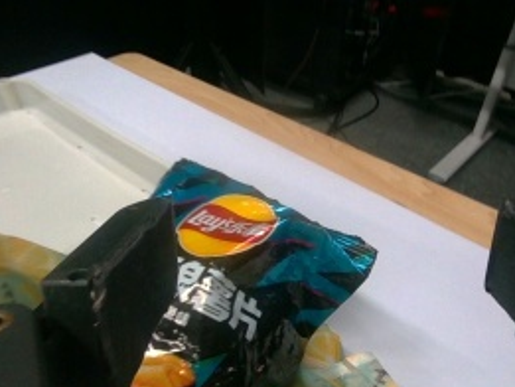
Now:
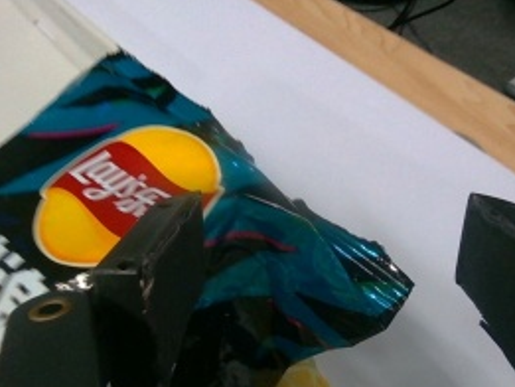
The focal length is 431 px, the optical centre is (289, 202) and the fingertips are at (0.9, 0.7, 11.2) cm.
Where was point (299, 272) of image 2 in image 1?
[318, 259]
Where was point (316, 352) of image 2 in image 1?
[330, 309]
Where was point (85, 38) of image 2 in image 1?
[130, 155]
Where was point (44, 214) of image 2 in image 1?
[183, 240]
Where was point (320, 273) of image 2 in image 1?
[331, 256]
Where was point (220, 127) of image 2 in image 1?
[261, 194]
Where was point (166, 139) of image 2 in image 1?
[238, 200]
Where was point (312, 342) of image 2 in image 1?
[329, 304]
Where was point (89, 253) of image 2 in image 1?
[221, 250]
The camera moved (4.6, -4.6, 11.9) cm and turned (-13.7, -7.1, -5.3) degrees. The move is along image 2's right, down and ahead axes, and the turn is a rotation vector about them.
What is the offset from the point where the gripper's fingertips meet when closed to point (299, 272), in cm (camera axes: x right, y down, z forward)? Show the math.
Same point in image 1: (318, 259)
Lens distortion: small
With the camera's turn undone = (318, 259) rotated by (13.7, 7.1, 5.3) degrees = (372, 161)
Shift in y = 161 - 272 = -111 px
Pixels from centre = 161 - 202 = -41 px
Depth = (focal length * move down - pixels from centre * move ahead) / shift = (431 * (-4.6) - (-41) * 11.9) / (-111) = (-1982.6 - (-487.9)) / (-111) = -1494.7 / (-111) = 13.5 cm
Right of the camera = (x - centre x) * depth / focal length = (299 - 289) * 13.5 / 431 = 0.3 cm
Down from the camera = (y - centre y) * depth / focal length = (272 - 202) * 13.5 / 431 = 2.2 cm
Offset = (right, down, depth) - fingertips = (0.3, 2.2, 13.5) - (0.9, 0.7, 11.2) = (-0.6, 1.5, 2.3) cm
Between the fingers? no
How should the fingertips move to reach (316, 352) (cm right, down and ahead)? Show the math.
Same point in image 1: (330, 309)
Lens distortion: small
With the camera's turn undone = (330, 309) rotated by (13.7, 7.1, 5.3) degrees = (378, 211)
Shift in y = 211 - 352 = -141 px
Pixels from centre = 211 - 202 = 9 px
Depth = (focal length * move down - pixels from centre * move ahead) / shift = (431 * (-4.6) - 9 * 11.9) / (-141) = (-1982.6 - 107.1) / (-141) = -2089.7 / (-141) = 14.8 cm
Right of the camera = (x - centre x) * depth / focal length = (316 - 289) * 14.8 / 431 = 0.9 cm
Down from the camera = (y - centre y) * depth / focal length = (352 - 202) * 14.8 / 431 = 5.2 cm
Offset = (right, down, depth) - fingertips = (0.9, 5.2, 14.8) - (0.9, 0.7, 11.2) = (0.0, 4.5, 3.6) cm
Between the fingers? no
